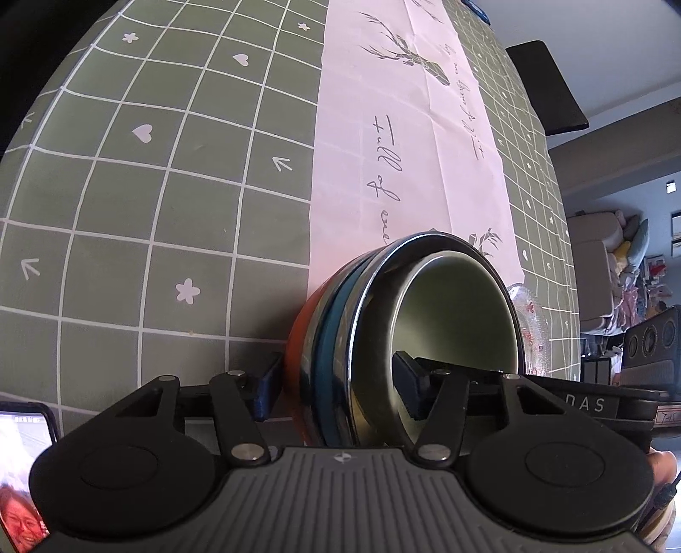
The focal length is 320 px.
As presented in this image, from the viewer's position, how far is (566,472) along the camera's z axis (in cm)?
4.4

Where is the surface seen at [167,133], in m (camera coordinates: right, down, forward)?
(-0.112, -0.097, 0.166)

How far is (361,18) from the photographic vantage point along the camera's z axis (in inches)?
12.07

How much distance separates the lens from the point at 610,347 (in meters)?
2.847

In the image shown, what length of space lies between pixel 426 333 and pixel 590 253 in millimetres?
2762

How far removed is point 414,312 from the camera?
0.178 m

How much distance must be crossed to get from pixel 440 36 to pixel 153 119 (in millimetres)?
523

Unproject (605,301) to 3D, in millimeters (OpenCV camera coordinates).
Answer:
(2105, 143, 1888)

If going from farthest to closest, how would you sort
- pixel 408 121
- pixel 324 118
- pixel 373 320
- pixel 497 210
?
1. pixel 497 210
2. pixel 408 121
3. pixel 324 118
4. pixel 373 320

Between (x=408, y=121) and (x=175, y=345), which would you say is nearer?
(x=175, y=345)

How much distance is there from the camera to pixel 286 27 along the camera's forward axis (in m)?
0.236

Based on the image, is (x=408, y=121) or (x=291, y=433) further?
(x=408, y=121)

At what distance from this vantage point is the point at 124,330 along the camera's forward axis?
139mm

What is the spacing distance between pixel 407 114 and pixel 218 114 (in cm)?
20.1

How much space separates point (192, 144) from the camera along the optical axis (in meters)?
0.174

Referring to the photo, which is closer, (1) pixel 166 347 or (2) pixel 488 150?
(1) pixel 166 347

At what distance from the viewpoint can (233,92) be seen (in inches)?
7.71

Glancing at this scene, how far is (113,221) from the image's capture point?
14.2cm

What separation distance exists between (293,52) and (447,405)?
0.300 m

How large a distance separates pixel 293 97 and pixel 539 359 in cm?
39.0

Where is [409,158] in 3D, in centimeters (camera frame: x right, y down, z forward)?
(6.5, -12.0, 28.3)

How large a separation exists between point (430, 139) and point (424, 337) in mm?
231

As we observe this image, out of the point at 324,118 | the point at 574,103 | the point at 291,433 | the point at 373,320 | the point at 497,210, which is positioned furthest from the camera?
the point at 574,103
